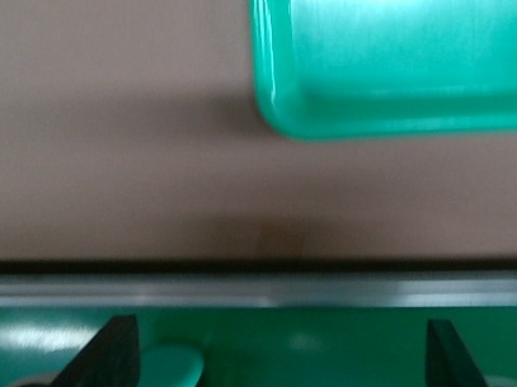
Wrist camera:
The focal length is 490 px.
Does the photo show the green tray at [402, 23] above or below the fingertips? above
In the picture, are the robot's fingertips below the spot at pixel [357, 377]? no
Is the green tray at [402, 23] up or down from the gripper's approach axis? up
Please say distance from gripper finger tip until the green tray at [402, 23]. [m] 0.190
